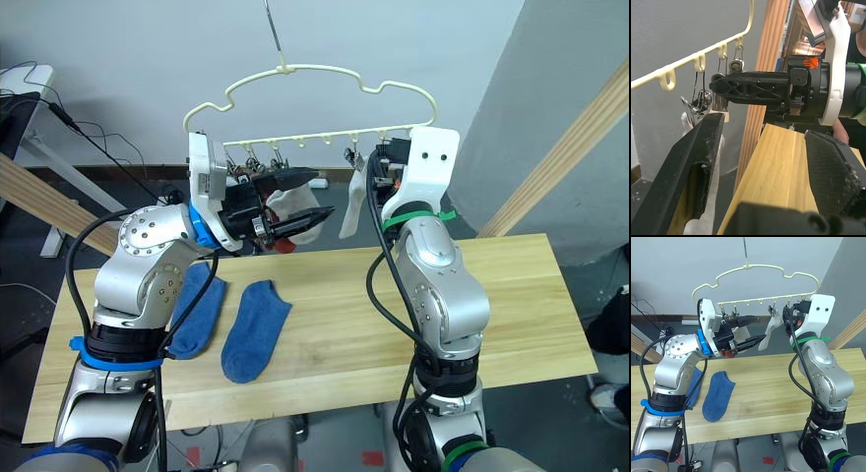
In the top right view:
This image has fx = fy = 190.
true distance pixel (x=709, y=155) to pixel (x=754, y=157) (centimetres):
37.6
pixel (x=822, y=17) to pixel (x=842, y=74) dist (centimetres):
4.4
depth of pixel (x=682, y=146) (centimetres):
7.0
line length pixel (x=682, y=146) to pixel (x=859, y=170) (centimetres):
6.3
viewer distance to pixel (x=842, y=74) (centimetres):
14.2
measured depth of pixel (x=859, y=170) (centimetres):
6.5
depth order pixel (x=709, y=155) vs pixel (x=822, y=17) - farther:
pixel (x=822, y=17)
